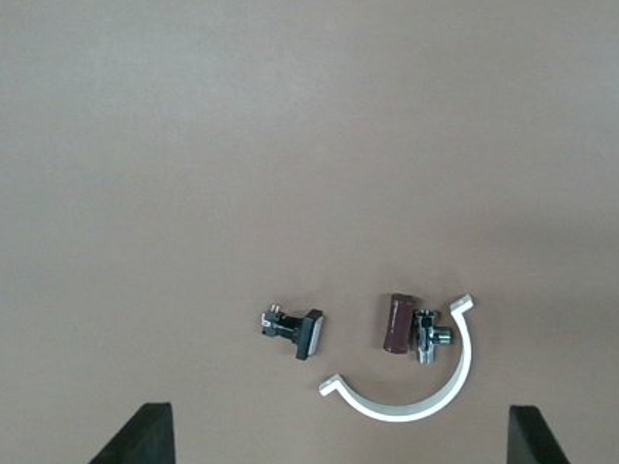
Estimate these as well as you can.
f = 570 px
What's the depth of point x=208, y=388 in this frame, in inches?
26.8 in
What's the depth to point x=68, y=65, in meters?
0.637 m
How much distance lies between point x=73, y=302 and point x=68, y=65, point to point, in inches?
10.4 in
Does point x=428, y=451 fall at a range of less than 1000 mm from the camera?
yes
